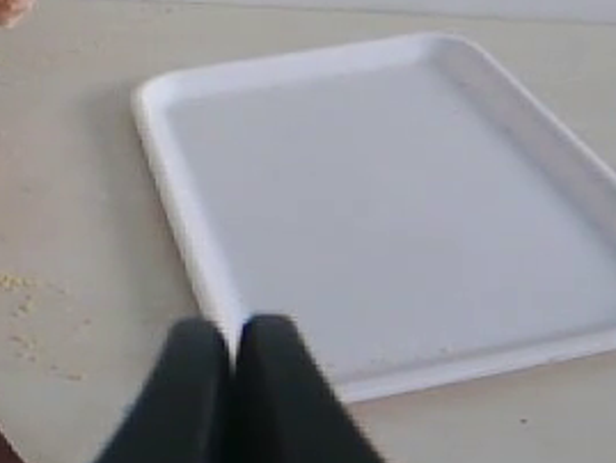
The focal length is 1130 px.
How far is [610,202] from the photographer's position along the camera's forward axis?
0.51m

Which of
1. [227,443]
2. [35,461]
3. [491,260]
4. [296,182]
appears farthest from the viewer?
[296,182]

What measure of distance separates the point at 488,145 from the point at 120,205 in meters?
0.18

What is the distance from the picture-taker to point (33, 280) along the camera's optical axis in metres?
0.47

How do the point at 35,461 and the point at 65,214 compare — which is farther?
the point at 65,214

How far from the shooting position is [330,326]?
0.45m

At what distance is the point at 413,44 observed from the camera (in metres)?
0.63

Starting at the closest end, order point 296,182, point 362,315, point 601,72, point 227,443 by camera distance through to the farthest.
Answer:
point 227,443 → point 362,315 → point 296,182 → point 601,72

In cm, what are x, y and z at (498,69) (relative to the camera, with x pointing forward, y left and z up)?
(59.9, -10.1, 8.6)

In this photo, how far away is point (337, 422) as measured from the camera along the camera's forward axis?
0.10m

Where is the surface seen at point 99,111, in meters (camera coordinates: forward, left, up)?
(0.589, 0.110, 0.063)

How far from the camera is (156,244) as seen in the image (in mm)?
492

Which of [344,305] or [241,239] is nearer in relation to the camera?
[344,305]

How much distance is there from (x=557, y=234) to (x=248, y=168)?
14.5cm

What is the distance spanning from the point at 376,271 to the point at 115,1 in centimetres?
32.1

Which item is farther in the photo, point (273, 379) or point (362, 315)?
point (362, 315)

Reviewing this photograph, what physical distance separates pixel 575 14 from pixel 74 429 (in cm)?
41.2

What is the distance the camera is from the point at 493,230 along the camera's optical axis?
19.65 inches

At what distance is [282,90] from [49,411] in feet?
0.82

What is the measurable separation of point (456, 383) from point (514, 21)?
1.043 feet

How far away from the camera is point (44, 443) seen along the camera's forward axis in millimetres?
397

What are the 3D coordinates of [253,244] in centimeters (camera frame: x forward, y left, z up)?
(48.9, 2.4, -0.5)

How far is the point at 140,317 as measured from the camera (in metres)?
0.45
